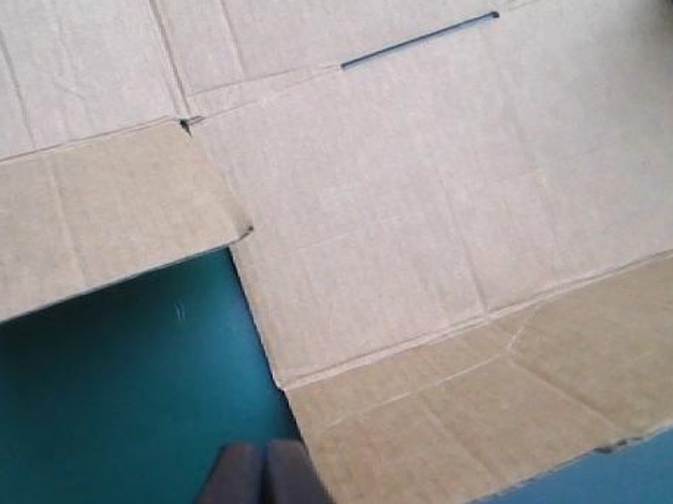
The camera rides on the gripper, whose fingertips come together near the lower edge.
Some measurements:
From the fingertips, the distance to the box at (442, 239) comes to 15.3 centimeters.
